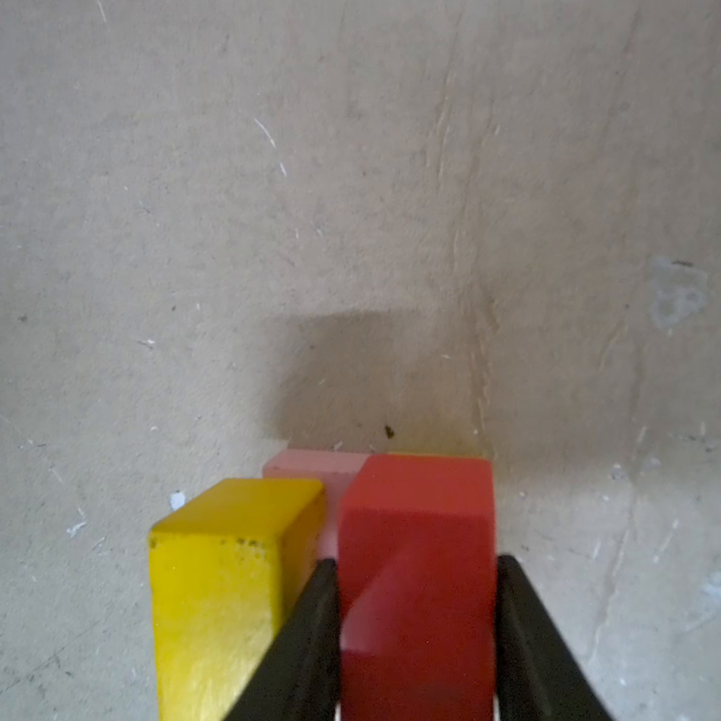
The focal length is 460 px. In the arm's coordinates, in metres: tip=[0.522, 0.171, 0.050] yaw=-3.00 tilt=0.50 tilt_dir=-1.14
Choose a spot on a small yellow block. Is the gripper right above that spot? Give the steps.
Small yellow block: at (232, 551)
Spot straight below the gripper: (407, 584)
Error right in the image ≈ -0.033 m
Error up in the image ≈ 0.010 m
Image right, in the arm's axes = (cos(yaw), sin(yaw)) = (cos(-3.00), sin(-3.00)) = (-0.990, -0.141)
Image up, in the arm's axes = (-sin(yaw), cos(yaw)) = (0.141, -0.990)
Move = error right × image right + error up × image up = -0.033 × (-0.990, -0.141) + 0.010 × (0.141, -0.990) = (0.034, -0.005) m
New position = tip + move = (0.522, 0.171) + (0.034, -0.005) = (0.556, 0.166) m
Distance to move = √(0.034² + (-0.005)²) = 0.034 m
Lined up (within 0.02 m)? 0.034 ≥ 0.02, so no
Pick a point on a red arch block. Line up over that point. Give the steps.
Red arch block: at (415, 534)
Spot straight below the gripper: (407, 584)
Error right in the image ≈ 0.003 m
Error up in the image ≈ 0.015 m
Image right, in the arm's axes = (cos(yaw), sin(yaw)) = (cos(-3.00), sin(-3.00)) = (-0.990, -0.141)
Image up, in the arm's axes = (-sin(yaw), cos(yaw)) = (0.141, -0.990)
Move = error right × image right + error up × image up = 0.003 × (-0.990, -0.141) + 0.015 × (0.141, -0.990) = (-0.001, -0.015) m
New position = tip + move = (0.522, 0.171) + (-0.001, -0.015) = (0.521, 0.156) m
Distance to move = √((-0.001)² + (-0.015)²) = 0.015 m
Lined up to begin with (within 0.02 m)? 0.015 < 0.02, so yes
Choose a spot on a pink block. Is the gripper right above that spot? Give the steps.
Pink block: at (330, 467)
Spot straight below the gripper: (407, 584)
Error right in the image ≈ -0.025 m
Error up in the image ≈ 0.016 m
Image right, in the arm's axes = (cos(yaw), sin(yaw)) = (cos(-3.00), sin(-3.00)) = (-0.990, -0.141)
Image up, in the arm's axes = (-sin(yaw), cos(yaw)) = (0.141, -0.990)
Move = error right × image right + error up × image up = -0.025 × (-0.990, -0.141) + 0.016 × (0.141, -0.990) = (0.027, -0.012) m
New position = tip + move = (0.522, 0.171) + (0.027, -0.012) = (0.549, 0.159) m
Distance to move = √(0.027² + (-0.012)²) = 0.030 m
Lined up (within 0.02 m)? 0.030 ≥ 0.02, so no
